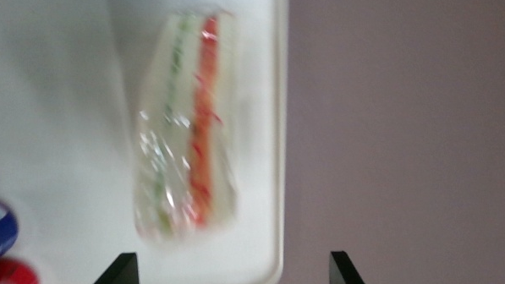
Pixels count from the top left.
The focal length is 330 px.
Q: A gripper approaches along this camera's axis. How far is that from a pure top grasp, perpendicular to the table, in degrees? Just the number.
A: 19
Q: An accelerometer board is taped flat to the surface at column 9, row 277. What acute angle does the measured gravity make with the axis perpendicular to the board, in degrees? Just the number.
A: 81
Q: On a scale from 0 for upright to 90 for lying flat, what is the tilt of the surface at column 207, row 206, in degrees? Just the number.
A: 74
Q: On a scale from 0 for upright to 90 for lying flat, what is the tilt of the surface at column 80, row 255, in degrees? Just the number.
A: 90
